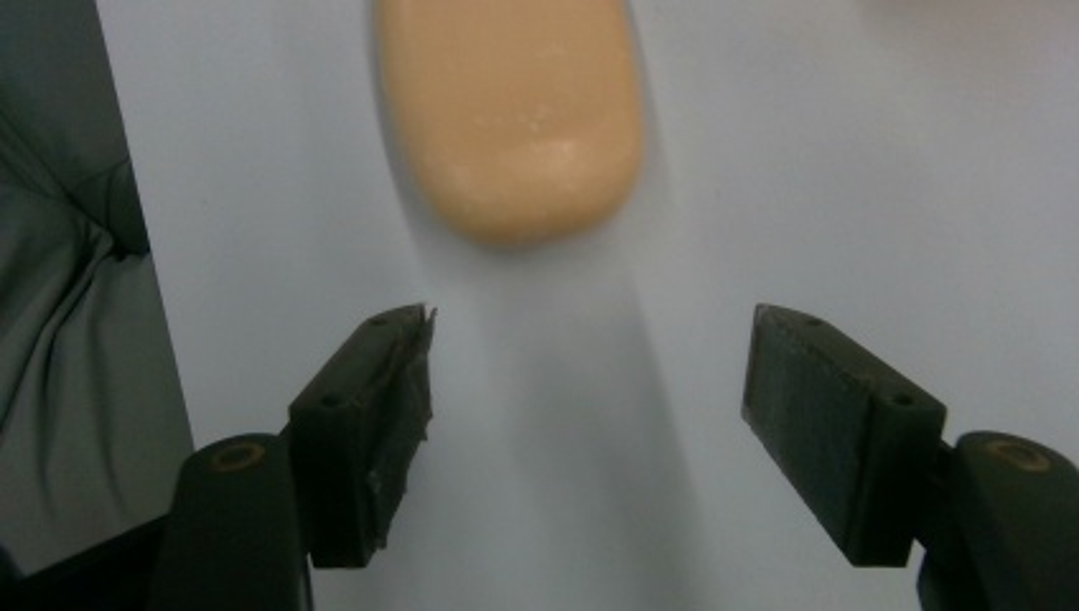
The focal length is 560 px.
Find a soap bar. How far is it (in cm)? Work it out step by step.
Location: (510, 85)
Edges: (395, 122), (640, 122)
Apparent span = 640 - 395 = 245 px
Physical span ≈ 5.2 cm
Distance from the camera = focal length * physical span / apparent span = 560 * 5.2 / 245 = 11.9 cm
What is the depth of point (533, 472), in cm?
14.3
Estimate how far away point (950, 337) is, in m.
0.150
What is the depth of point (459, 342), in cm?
14.4
